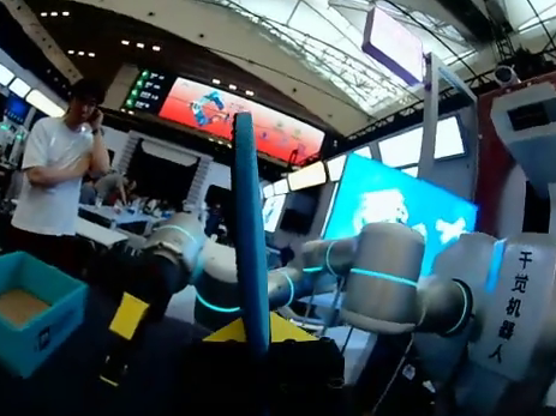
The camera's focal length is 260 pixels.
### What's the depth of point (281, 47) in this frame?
5041 mm

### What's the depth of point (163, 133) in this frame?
6125 mm

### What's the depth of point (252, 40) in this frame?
4820 mm

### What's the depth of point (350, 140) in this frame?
6102 mm

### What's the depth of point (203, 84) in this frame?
5973 mm

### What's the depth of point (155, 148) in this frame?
6097 mm

